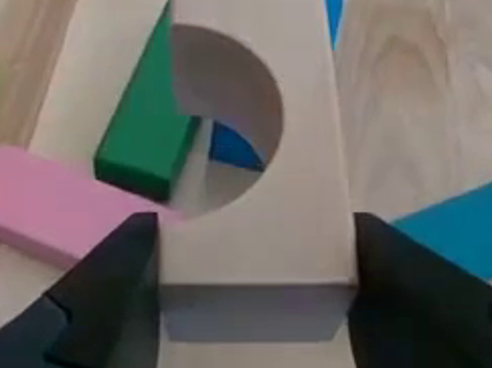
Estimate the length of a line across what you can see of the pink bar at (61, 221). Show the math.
Real span ≈ 2.5 cm
Edge pixels: (46, 259), (81, 175)
Apparent span = √((81 − 46)² + (259 − 175)²) = 91 px
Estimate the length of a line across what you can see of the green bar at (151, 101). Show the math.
Real span ≈ 2.4 cm
Edge pixels: (126, 90), (196, 121)
Apparent span = √((196 − 126)² + (121 − 90)²) = 77 px
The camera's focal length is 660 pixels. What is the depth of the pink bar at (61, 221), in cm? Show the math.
Distance from the camera = focal length × real span / apparent span = 660 × 2.5 / 91 = 18.1 cm
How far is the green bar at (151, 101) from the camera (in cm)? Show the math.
Distance from the camera = focal length × real span / apparent span = 660 × 2.4 / 77 = 20.6 cm
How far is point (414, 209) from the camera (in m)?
0.207
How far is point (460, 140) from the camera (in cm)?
22.3
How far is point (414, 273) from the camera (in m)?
0.081
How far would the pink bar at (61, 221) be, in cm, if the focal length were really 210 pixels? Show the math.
Distance from the camera = focal length × real span / apparent span = 210 × 2.5 / 91 = 5.8 cm
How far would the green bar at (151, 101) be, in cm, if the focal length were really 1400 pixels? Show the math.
Distance from the camera = focal length × real span / apparent span = 1400 × 2.4 / 77 = 43.6 cm
